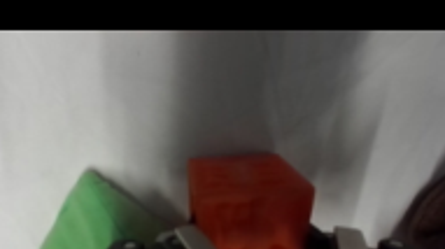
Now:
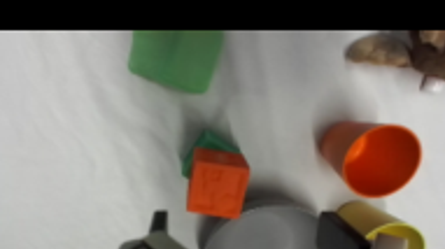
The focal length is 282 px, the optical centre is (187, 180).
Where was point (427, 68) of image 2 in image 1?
out of view
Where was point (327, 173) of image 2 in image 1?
out of view
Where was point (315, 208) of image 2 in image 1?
out of view
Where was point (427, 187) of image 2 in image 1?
out of view
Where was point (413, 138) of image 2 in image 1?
out of view
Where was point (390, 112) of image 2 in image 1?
out of view
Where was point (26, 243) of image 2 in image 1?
out of view
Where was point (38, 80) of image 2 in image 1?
out of view
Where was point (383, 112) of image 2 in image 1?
out of view
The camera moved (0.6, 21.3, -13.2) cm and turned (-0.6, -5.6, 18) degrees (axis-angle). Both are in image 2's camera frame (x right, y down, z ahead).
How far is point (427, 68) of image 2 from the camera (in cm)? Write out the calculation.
In image 1: out of view, so can't triangulate
Depth ≈ 29.9 cm
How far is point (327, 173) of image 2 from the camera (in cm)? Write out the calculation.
In image 1: out of view, so can't triangulate
Depth ≈ 38.4 cm
